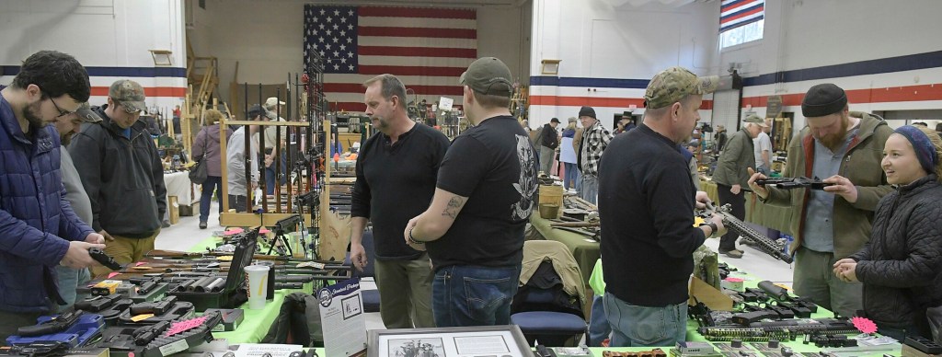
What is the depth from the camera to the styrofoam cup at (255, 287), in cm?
272.9
